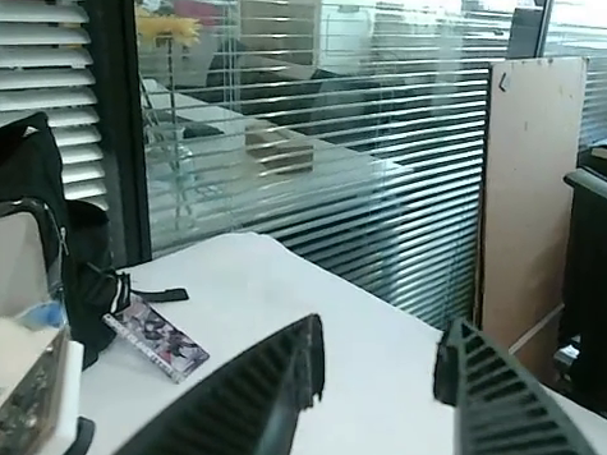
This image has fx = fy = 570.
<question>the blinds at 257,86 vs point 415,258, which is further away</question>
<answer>Point 415,258.</answer>
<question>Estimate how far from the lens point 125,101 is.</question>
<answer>Roughly 73.8 centimeters.</answer>
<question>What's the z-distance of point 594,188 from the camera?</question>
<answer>Roughly 57.3 centimeters.</answer>
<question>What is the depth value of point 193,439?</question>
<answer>Roughly 9.4 centimeters.</answer>
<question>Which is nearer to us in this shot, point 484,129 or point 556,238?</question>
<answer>Point 484,129.</answer>
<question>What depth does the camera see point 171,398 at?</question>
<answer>Roughly 55.1 centimeters.</answer>
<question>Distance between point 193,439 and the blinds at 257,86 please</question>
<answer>Roughly 85.5 centimeters.</answer>
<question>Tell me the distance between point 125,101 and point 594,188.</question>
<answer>Roughly 55.5 centimeters.</answer>
